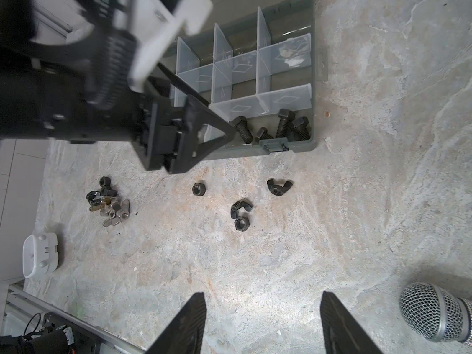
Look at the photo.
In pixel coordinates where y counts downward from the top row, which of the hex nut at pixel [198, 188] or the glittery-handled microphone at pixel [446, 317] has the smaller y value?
the hex nut
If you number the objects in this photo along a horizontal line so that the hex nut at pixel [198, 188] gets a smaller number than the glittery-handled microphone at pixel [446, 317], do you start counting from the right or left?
left
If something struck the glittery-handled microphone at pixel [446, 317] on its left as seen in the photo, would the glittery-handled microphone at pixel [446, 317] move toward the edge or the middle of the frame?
the edge
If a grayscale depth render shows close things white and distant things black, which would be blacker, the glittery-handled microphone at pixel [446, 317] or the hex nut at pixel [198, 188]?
the hex nut
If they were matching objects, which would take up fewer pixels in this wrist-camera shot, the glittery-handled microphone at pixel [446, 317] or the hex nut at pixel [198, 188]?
the hex nut
